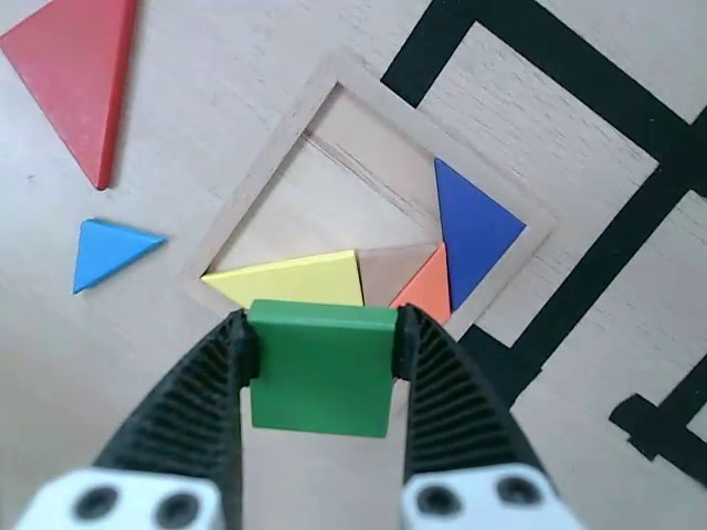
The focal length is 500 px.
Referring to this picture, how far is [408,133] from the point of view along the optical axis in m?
0.20

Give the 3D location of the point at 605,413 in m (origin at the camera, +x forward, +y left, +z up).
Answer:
(0.244, -0.126, -0.075)

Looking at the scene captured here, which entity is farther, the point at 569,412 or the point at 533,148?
the point at 569,412

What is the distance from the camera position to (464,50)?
0.20 metres

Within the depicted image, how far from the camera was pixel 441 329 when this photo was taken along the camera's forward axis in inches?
4.69

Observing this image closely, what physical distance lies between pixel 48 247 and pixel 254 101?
112 millimetres

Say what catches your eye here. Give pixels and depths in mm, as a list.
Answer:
- small orange triangle (425, 289): 218 mm
- square wooden tray (266, 166): 208 mm
- yellow triangle (293, 277): 217 mm
- dark blue triangle (474, 226): 213 mm

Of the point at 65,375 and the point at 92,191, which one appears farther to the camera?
the point at 65,375

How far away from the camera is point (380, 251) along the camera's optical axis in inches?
8.58

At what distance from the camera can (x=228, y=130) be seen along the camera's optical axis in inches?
8.21

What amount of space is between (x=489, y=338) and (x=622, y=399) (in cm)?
7.3

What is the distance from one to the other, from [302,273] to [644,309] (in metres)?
0.16

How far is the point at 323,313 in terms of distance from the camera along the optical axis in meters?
0.13

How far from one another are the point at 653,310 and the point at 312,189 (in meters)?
0.17

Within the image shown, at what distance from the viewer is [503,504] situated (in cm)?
7.4

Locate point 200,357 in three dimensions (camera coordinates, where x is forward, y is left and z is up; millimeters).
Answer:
(110, 32, -22)

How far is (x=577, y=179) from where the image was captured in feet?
0.70

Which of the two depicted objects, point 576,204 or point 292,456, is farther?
point 292,456
